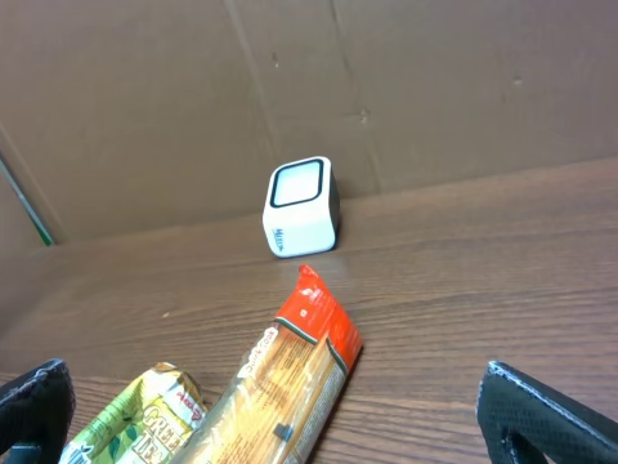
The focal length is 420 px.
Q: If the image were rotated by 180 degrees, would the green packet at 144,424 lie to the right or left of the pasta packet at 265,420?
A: right
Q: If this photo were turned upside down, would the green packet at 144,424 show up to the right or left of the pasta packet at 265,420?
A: right
